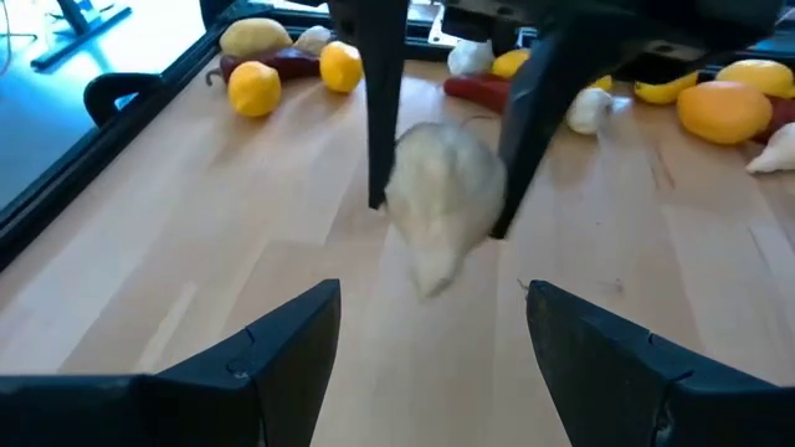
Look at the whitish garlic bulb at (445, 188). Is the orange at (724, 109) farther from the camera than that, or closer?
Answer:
farther
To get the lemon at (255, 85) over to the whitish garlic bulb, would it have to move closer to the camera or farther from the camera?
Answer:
closer
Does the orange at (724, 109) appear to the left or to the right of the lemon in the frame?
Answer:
right
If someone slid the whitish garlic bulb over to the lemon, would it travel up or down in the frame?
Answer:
up
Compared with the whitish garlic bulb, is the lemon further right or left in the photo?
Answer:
left
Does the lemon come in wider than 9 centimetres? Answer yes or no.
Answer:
no
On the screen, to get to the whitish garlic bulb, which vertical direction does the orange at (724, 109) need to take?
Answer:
down
